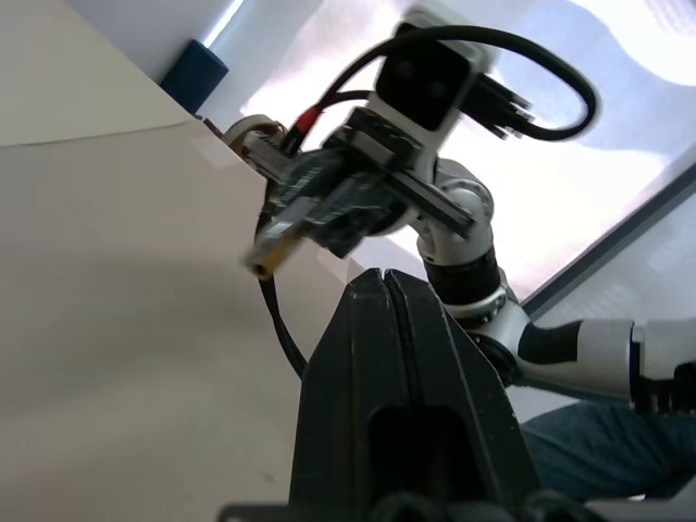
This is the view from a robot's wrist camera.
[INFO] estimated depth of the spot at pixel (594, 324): 13.7 in
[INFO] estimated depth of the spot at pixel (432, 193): 8.0 in
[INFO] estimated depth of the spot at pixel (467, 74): 7.5 in
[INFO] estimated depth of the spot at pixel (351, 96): 9.2 in
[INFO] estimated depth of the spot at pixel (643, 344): 12.1 in
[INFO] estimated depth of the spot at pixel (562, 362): 13.6 in
